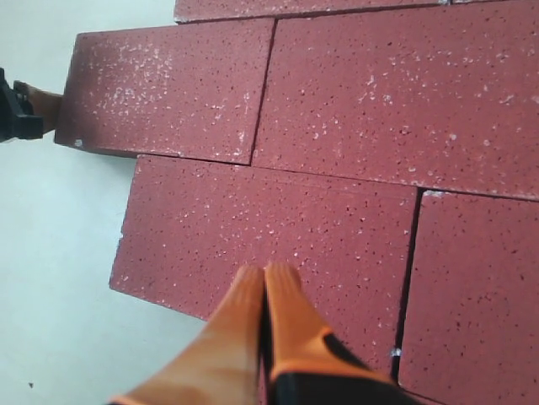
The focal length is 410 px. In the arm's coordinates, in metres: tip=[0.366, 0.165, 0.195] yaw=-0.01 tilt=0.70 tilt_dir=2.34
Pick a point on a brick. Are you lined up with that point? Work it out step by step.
Brick: pixel (418, 97)
Going straight down, the gripper lands at: (394, 265)
Offset right in the picture ≈ 0.015 m
Offset up in the picture ≈ 0.108 m
Picture right, in the arm's axes = (cos(yaw), sin(yaw)) = (cos(-0.01), sin(-0.01)) = (1.000, -0.010)
Picture up, in the arm's axes = (-sin(yaw), cos(yaw)) = (0.010, 1.000)
Move = offset right × picture right + offset up × picture up = 0.015 × (1.000, -0.010) + 0.108 × (0.010, 1.000) = (0.016, 0.108) m
Goal = tip + move = (0.366, 0.165) + (0.016, 0.108) = (0.382, 0.273) m
Distance to move = √(0.016² + 0.108²) = 0.109 m
Lined up (within 0.02 m)? 0.109 ≥ 0.02, so no
